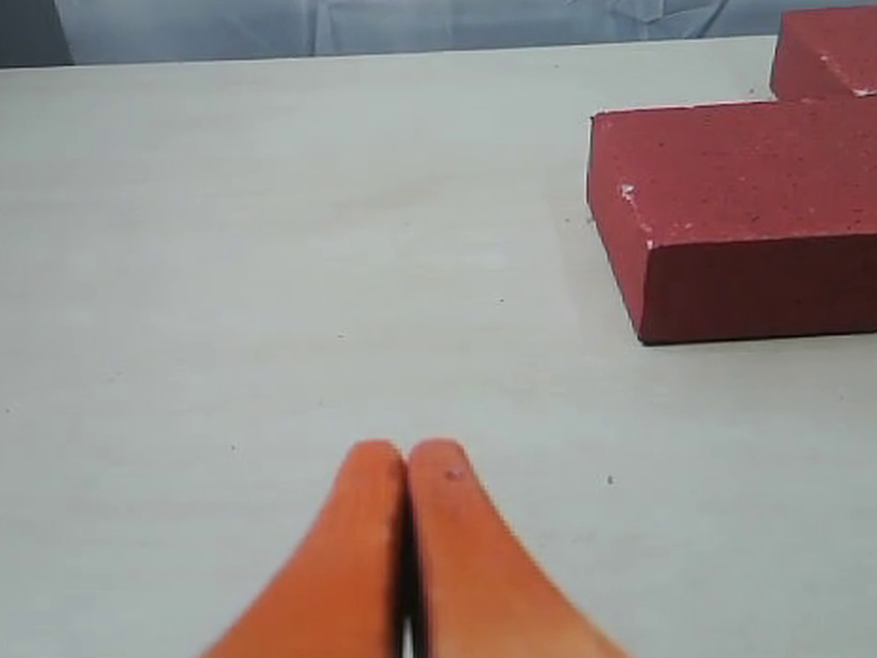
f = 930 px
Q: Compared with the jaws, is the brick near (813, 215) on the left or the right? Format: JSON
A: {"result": "right"}
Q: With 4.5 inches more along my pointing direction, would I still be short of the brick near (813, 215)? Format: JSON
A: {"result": true}
